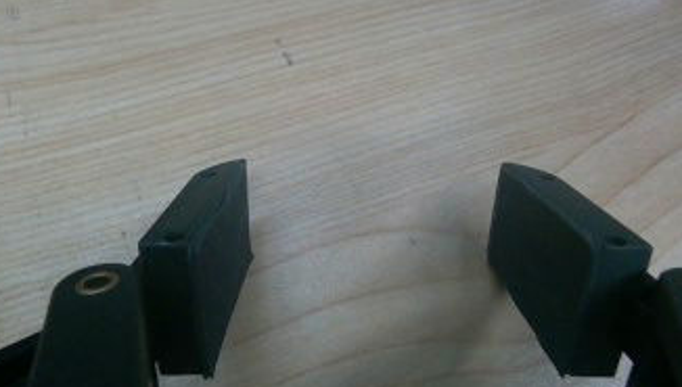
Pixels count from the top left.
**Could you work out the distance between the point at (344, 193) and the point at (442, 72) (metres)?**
0.050 metres

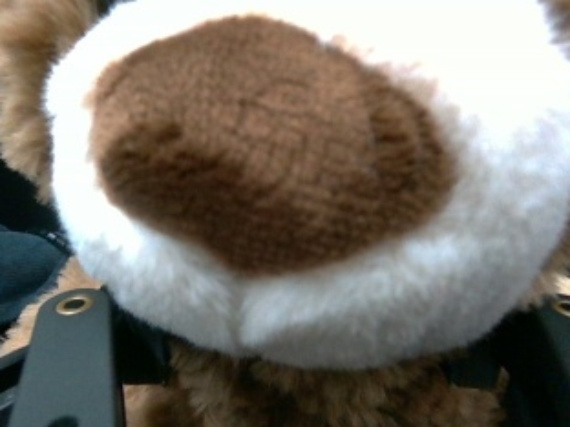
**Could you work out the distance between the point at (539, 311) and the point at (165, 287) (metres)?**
0.063 metres

